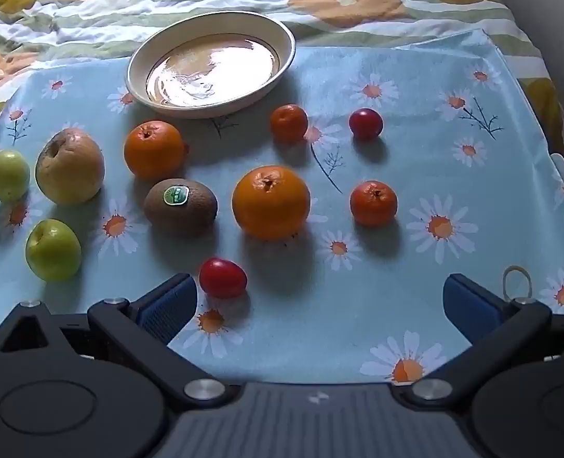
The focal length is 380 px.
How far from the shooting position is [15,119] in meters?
0.43

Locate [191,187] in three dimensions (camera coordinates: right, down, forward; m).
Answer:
(-0.073, -0.032, 0.306)

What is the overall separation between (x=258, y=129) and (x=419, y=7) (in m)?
0.72

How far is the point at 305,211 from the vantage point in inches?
11.62

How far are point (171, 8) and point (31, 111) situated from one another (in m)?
0.63

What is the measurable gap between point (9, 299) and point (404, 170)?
398 mm

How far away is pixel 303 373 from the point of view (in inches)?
10.22

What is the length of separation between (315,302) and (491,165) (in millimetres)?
222

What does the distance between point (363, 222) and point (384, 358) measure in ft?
0.36

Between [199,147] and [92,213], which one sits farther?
[199,147]

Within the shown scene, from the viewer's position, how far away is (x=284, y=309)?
28.7 centimetres

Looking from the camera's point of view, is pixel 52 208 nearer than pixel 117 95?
Yes

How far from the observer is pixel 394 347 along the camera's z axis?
26.3 cm

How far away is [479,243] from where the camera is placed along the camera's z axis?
30.1 centimetres

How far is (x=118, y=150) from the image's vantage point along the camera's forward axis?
1.252 feet

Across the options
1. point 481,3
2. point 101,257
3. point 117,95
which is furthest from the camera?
point 481,3

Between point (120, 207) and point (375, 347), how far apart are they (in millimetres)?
254

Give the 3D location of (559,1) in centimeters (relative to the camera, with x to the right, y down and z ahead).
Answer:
(74.9, -60.1, 71.0)

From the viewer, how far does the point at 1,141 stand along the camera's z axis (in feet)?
1.33

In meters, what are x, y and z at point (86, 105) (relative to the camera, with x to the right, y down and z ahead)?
(-0.249, -0.147, 0.426)

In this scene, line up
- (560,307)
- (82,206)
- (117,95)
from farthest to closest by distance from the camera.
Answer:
(117,95)
(82,206)
(560,307)

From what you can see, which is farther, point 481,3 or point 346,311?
point 481,3

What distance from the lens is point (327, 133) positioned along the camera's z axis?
1.226 ft
